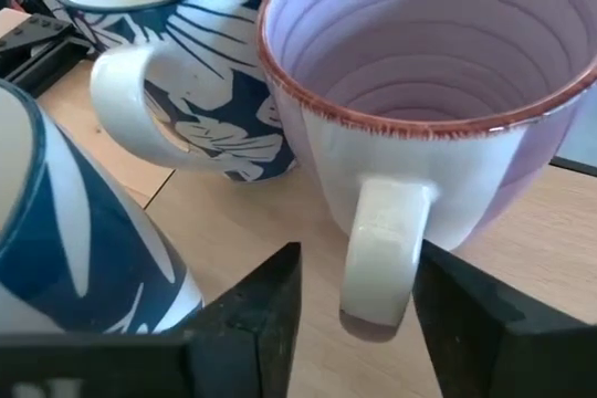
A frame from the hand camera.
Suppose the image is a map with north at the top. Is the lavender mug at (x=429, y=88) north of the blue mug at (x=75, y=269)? Yes.
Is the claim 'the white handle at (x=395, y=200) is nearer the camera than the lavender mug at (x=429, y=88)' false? No.
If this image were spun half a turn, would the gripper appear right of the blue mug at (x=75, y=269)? No.
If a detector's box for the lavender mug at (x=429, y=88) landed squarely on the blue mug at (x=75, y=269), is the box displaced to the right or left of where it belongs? Left.
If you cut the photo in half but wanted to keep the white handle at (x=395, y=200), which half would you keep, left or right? Right.
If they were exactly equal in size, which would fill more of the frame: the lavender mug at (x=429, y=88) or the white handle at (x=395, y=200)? The white handle.
